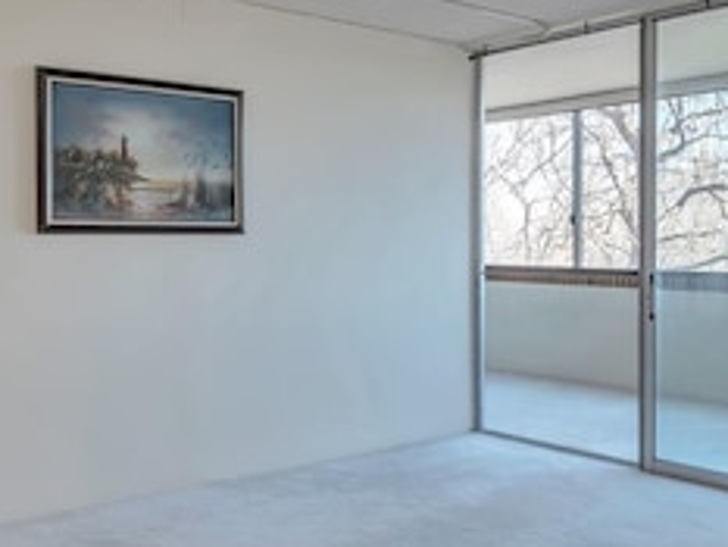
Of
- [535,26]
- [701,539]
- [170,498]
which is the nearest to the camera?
[701,539]

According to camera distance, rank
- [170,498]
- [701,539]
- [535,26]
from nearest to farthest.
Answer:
1. [701,539]
2. [170,498]
3. [535,26]

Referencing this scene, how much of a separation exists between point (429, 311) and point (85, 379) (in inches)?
81.5

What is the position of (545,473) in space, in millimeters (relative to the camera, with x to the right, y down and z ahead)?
(911, 997, 4490)

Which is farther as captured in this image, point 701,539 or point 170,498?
point 170,498

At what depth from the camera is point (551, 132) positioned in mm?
6744

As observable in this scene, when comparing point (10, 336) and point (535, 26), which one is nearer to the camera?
point (10, 336)

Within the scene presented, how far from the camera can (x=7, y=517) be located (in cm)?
379

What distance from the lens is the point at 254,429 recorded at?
4.54 metres

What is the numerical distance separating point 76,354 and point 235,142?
1.25 meters

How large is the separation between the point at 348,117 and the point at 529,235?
266 centimetres

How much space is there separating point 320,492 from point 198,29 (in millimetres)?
2269

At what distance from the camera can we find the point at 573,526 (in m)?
3.67

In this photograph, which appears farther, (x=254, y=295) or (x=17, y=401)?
(x=254, y=295)

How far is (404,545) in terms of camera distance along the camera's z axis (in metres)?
3.48

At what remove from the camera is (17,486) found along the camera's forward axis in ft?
12.6

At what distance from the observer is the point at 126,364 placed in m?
4.13

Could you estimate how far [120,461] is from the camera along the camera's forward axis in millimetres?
4113

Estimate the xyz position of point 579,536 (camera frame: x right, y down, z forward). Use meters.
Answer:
(0.86, 1.03, 3.55)

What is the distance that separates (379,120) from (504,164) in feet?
6.35

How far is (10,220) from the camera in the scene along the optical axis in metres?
3.79

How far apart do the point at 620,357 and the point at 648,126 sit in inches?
105

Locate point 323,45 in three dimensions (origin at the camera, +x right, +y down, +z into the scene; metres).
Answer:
(-0.21, -1.22, 4.73)
